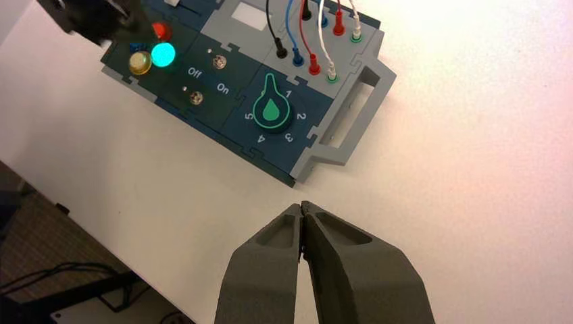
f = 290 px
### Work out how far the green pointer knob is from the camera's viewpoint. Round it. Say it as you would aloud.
twelve inches

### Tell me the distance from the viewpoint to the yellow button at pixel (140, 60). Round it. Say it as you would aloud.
fifteen inches

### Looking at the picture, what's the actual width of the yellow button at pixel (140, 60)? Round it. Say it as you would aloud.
one inch

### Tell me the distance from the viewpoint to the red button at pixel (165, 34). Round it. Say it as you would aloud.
fifteen inches

